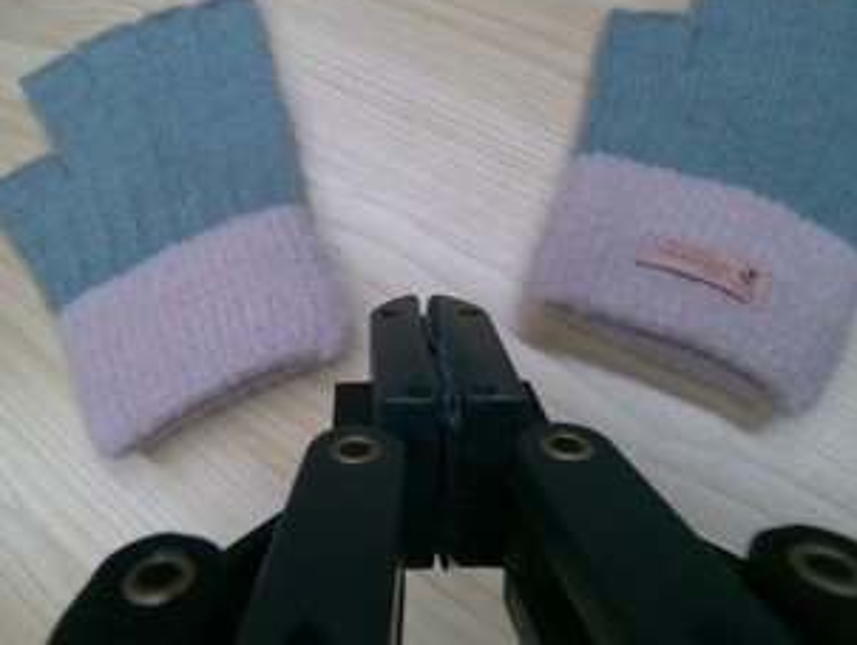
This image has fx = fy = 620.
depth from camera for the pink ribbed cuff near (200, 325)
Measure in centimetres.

Roughly 18.6 cm.

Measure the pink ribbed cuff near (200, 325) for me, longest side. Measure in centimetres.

Roughly 8.3 cm.

